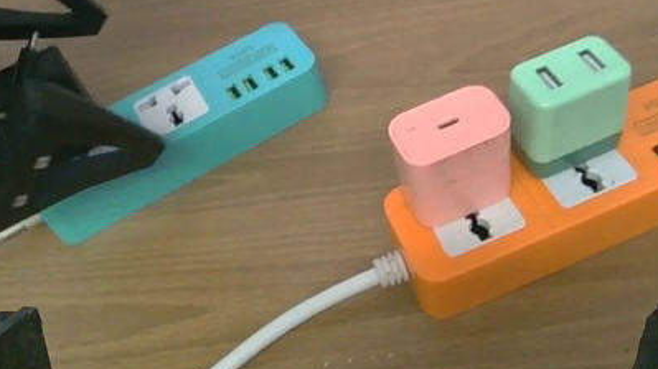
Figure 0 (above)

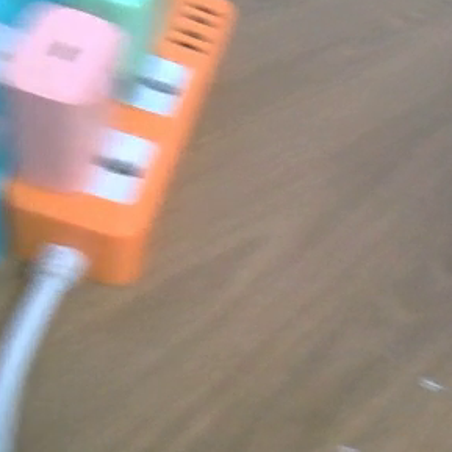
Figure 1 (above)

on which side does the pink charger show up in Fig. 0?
right
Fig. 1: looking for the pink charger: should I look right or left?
left
